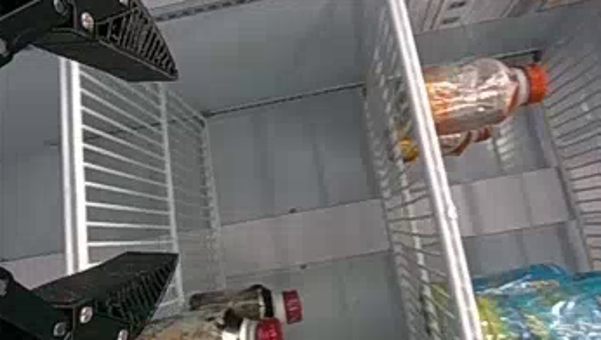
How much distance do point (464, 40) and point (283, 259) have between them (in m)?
0.429

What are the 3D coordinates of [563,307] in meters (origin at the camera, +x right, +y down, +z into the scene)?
(0.214, 0.113, 0.303)

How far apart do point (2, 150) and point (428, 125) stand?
0.702 meters

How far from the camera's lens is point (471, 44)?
546 millimetres

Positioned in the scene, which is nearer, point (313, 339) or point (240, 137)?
point (313, 339)

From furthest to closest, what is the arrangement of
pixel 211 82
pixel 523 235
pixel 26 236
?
pixel 26 236, pixel 523 235, pixel 211 82

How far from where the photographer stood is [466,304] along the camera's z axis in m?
0.262

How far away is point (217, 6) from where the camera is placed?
367mm

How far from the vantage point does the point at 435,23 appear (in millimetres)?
469

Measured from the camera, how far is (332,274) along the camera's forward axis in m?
0.617

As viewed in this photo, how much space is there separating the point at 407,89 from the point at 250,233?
40.8cm

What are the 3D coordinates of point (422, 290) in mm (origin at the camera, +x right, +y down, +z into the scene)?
(140, 139, 431)

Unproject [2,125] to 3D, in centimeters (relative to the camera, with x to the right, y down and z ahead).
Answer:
(-43.4, -6.5, 55.1)

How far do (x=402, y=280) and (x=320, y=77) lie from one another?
0.338m

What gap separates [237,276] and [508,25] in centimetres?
54.6

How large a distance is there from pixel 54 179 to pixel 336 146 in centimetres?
51.0

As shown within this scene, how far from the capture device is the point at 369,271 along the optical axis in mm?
611

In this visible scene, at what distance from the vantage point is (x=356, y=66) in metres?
0.557

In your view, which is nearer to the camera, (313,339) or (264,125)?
(313,339)

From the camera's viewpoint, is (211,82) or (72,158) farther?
(211,82)

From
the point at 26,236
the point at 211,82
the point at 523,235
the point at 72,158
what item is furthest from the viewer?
the point at 26,236

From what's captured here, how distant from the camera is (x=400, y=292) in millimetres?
598

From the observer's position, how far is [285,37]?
447 millimetres
